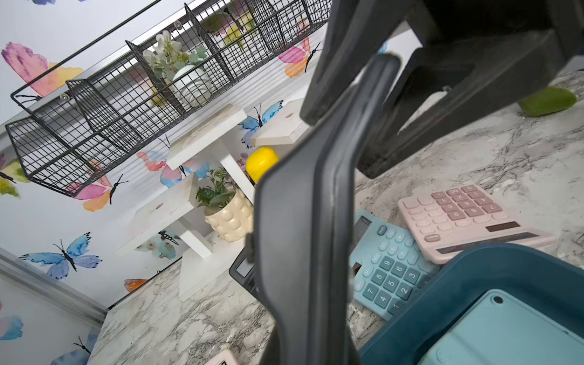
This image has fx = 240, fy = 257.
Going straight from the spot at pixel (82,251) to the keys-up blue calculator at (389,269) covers 27.9 in.
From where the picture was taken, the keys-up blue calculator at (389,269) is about 11.6 in away.
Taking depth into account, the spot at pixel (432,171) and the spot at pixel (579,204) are 7.0 in apart.
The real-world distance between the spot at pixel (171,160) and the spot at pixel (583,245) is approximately 21.2 in.
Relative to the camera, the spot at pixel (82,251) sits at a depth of 23.6 in.
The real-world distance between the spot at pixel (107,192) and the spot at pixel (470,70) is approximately 27.4 in.
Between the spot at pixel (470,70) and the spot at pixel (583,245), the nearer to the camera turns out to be the spot at pixel (470,70).
